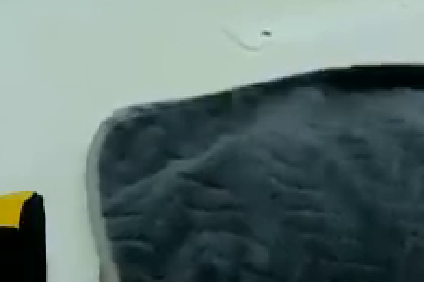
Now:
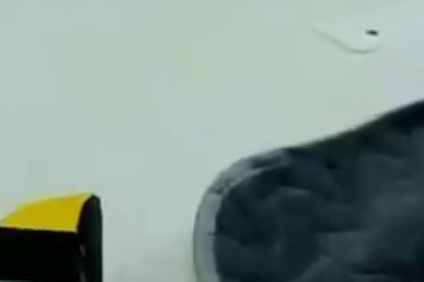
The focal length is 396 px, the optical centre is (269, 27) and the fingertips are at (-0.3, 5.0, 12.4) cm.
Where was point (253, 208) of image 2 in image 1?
[129, 137]
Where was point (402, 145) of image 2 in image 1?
[242, 110]
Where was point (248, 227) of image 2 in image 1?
[124, 148]
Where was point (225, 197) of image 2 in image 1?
[113, 128]
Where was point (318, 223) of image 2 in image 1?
[169, 152]
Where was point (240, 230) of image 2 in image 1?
[119, 149]
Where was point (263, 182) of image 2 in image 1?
[138, 122]
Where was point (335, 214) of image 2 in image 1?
[181, 148]
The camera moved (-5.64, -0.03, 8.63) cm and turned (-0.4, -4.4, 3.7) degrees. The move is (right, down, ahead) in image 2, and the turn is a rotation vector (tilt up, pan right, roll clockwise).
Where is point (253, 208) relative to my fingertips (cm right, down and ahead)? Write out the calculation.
In image 1: (129, 137)
Lens distortion: too large to triangulate
Estimated depth ≈ 14.3 cm
Right of the camera ≈ -0.6 cm
Down from the camera ≈ 7.1 cm
From the fingertips = (right, down, depth) − fingertips = (-0.6, 7.1, 14.3) − (-0.3, 5.0, 12.4) = (-0.3, 2.1, 1.9) cm
Would the fingertips close on that exact spot? no
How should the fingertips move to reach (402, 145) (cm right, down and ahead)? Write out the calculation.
In image 1: (242, 110)
Lens distortion: too large to triangulate
Estimated depth ≈ 17.1 cm
Right of the camera ≈ 6.2 cm
Down from the camera ≈ 5.5 cm
From the fingertips = (right, down, depth) − fingertips = (6.2, 5.5, 17.1) − (-0.3, 5.0, 12.4) = (6.5, 0.5, 4.7) cm
Would the fingertips close on that exact spot? no
